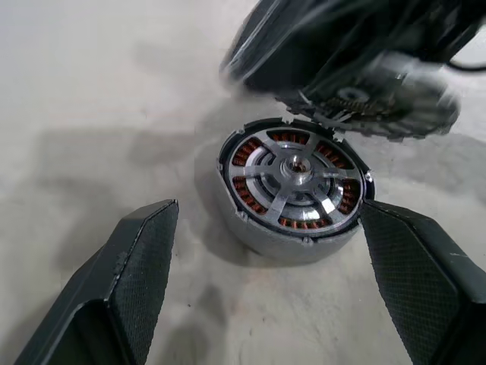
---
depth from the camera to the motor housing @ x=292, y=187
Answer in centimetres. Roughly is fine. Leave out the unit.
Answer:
16
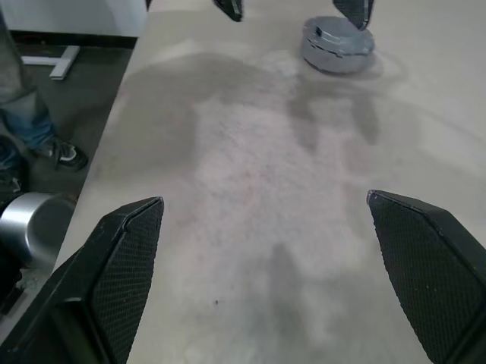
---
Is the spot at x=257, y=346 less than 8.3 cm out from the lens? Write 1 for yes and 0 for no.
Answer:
0
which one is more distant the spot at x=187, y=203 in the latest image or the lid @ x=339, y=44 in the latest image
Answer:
lid @ x=339, y=44 in the latest image
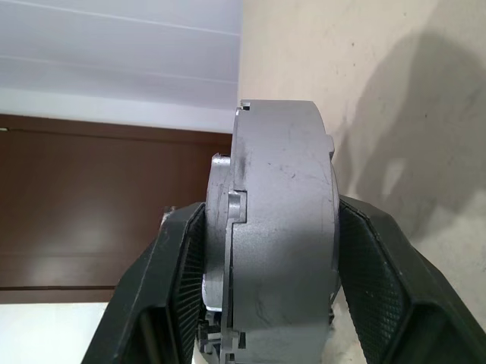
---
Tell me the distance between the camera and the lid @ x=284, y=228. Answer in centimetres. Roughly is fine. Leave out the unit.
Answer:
8
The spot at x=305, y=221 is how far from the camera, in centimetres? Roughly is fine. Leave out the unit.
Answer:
8
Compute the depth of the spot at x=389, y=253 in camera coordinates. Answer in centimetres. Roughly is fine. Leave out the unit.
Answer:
7
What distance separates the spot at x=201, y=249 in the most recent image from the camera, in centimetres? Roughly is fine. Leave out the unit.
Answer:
9
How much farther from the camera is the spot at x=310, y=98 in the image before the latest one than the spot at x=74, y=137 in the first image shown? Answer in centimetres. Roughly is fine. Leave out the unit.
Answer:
11
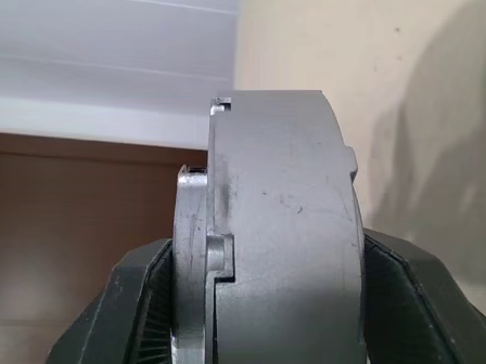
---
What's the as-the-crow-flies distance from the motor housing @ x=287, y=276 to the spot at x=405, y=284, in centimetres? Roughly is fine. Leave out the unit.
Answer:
2
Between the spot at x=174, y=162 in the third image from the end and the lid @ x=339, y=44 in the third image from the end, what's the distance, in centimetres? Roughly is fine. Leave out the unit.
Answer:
22
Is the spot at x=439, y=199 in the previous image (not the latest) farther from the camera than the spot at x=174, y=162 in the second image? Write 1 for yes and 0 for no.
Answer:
0
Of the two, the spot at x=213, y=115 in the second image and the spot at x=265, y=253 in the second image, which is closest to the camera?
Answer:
spot at x=265, y=253 in the second image
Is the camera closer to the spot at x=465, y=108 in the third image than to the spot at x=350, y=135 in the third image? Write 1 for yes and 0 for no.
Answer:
1
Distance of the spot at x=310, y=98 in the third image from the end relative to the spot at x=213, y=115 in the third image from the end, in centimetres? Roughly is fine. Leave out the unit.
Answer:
11
